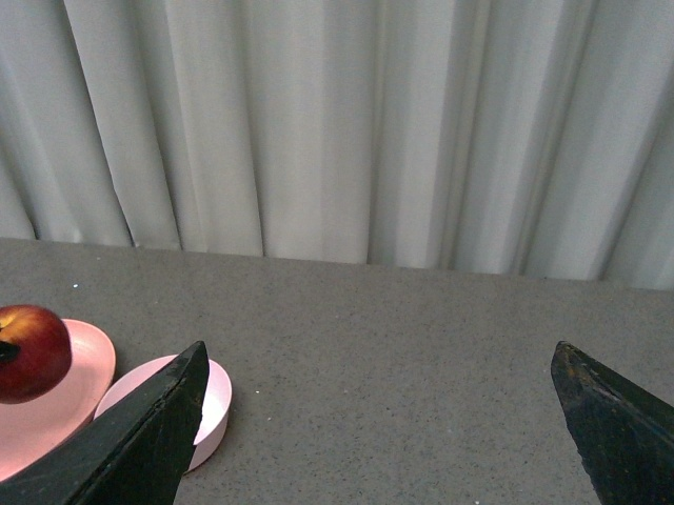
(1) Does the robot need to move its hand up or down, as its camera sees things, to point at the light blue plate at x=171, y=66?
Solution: not in frame
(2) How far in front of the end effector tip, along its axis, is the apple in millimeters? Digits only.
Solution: 196
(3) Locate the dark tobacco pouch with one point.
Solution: not found
